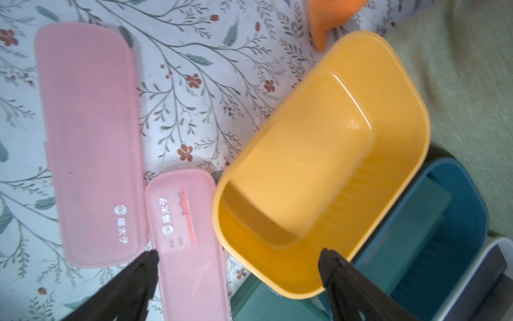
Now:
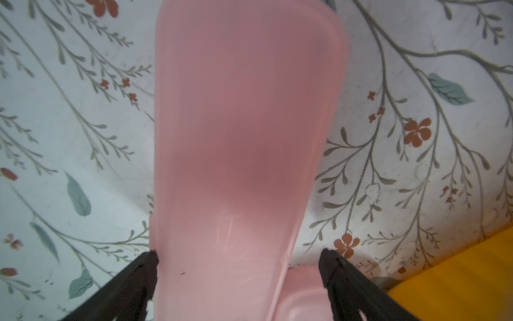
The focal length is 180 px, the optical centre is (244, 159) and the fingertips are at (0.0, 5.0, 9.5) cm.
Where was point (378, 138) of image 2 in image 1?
[175, 86]
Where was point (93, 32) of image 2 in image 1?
[5, 53]
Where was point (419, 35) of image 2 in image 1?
[173, 38]
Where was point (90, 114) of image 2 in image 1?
[5, 95]
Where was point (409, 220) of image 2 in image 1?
[214, 130]
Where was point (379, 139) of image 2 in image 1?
[176, 87]
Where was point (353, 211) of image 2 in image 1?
[180, 129]
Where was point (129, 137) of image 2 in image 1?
[31, 105]
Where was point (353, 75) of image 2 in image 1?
[149, 58]
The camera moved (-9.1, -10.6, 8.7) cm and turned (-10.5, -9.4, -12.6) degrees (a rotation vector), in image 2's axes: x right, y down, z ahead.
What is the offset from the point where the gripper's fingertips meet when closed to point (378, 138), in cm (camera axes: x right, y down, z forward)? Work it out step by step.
In image 1: (175, 86)
Lens distortion: small
Corrected for the turn = (175, 86) rotated by (10.5, 9.4, 12.6) degrees = (224, 37)
Disparity in x = 224 - 378 = -154 px
Pixels from centre = 224 - 244 = -20 px
Depth = (focal length · move right - pixels from centre · move ahead) / disparity = (180 · (-9.1) - (-20) · 8.7) / (-154) = (-1638 - (-174)) / (-154) = -1464 / (-154) = 9.5 cm
Right of the camera = (x - centre x) · depth / focal length = (378 - 244) · 9.5 / 180 = 7.1 cm
Down from the camera = (y - centre y) · depth / focal length = (138 - 159) · 9.5 / 180 = -1.1 cm
Offset = (right, down, depth) - fingertips = (7.1, -1.1, 9.5) - (0.0, 5.0, 9.5) = (7.1, -6.1, 0.0) cm
Between the fingers? no
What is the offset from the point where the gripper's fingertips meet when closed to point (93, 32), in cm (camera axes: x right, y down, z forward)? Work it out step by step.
In image 1: (5, 53)
Lens distortion: small, but non-square pixels can throw off triangulation
Depth ≈ 7.7 cm
Right of the camera ≈ -6.5 cm
Down from the camera ≈ -5.1 cm
Offset = (right, down, depth) - fingertips = (-6.5, -5.1, 7.7) - (0.0, 5.0, 9.5) = (-6.5, -10.1, -1.8) cm
Between the fingers? no
